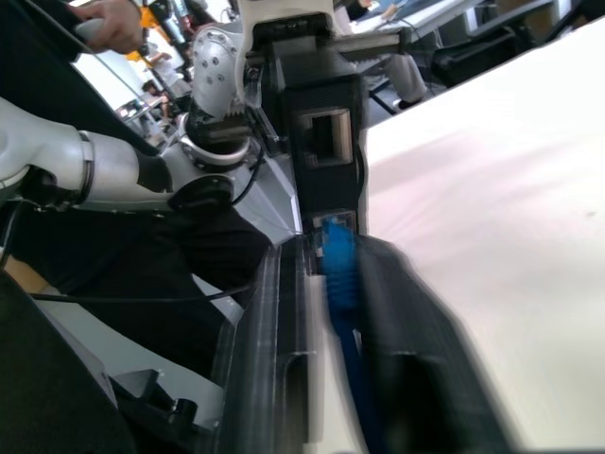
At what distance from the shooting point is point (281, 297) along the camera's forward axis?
0.072m

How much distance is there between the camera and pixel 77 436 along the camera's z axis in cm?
21.0

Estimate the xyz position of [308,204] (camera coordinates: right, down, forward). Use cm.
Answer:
(0.3, -0.6, 10.0)

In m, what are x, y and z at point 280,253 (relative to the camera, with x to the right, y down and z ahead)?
(-0.004, 0.006, 0.091)

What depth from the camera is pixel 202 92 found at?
0.294m

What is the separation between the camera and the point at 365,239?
95 mm

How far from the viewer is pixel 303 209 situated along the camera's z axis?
101mm

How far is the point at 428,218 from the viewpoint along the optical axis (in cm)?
35.4

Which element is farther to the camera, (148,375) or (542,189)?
(148,375)

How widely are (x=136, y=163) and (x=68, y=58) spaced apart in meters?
0.562

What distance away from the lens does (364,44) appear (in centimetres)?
15.7

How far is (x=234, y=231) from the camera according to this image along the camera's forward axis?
88.1cm

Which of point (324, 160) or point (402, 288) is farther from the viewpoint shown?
point (324, 160)

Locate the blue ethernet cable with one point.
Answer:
(340, 270)

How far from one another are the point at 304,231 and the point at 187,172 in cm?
26.1

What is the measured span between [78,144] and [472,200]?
0.330 m

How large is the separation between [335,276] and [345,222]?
0.79 inches

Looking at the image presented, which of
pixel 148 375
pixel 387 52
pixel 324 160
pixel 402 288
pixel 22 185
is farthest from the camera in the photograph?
pixel 148 375
